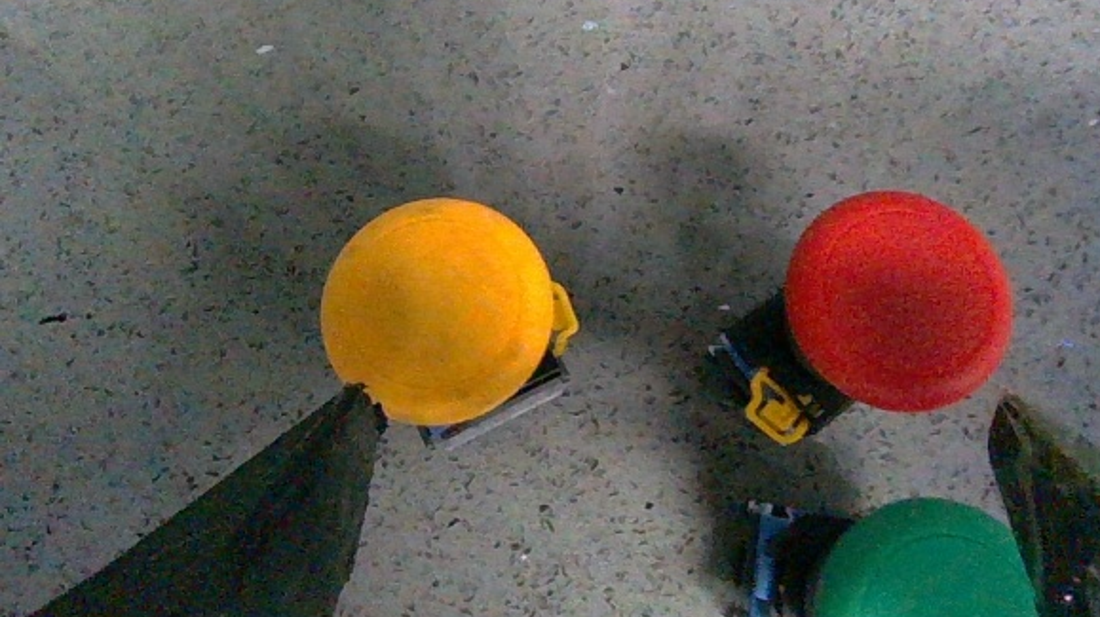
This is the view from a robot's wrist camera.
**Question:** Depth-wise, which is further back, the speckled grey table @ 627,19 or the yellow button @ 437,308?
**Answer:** The speckled grey table.

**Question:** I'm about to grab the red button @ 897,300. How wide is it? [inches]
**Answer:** About 1.5 inches, judging by the image.

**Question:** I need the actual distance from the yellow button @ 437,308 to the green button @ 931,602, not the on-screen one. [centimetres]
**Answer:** Estimated: 8.2 centimetres.

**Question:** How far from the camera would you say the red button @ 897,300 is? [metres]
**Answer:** That's 0.123 metres.

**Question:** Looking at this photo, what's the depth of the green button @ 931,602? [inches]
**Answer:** About 4.0 inches from the camera.

